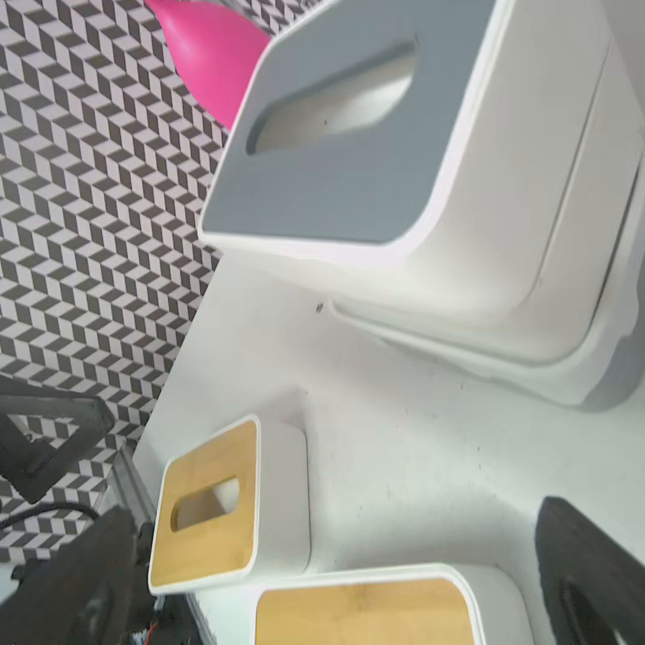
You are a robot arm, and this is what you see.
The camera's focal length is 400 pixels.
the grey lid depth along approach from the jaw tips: 3.2 inches
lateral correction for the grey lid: Right
